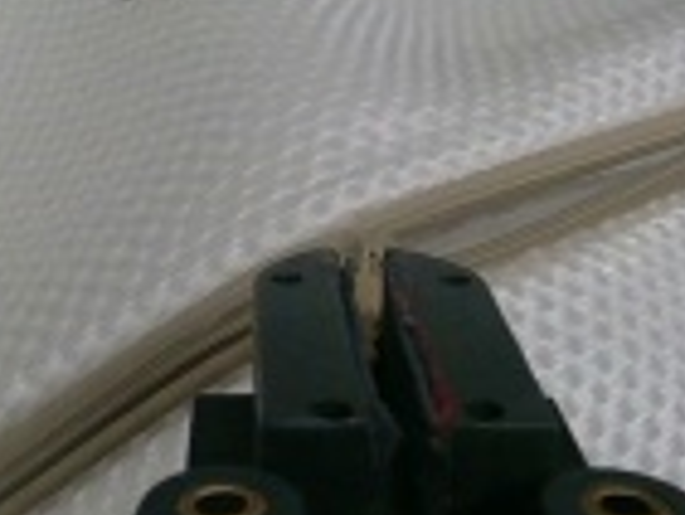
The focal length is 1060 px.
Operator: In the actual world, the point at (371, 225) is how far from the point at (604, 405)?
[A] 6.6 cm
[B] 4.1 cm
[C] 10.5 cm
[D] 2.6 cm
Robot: [B]
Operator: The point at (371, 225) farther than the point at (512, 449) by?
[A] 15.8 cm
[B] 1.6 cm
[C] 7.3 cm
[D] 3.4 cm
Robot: [C]
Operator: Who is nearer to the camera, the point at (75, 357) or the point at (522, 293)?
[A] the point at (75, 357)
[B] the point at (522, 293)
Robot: [A]
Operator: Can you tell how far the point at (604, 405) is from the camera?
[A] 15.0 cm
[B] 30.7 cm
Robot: [A]
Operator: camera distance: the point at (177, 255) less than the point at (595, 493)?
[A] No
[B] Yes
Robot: [A]
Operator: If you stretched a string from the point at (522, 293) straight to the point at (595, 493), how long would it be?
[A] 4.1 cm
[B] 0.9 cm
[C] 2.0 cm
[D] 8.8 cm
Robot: [D]
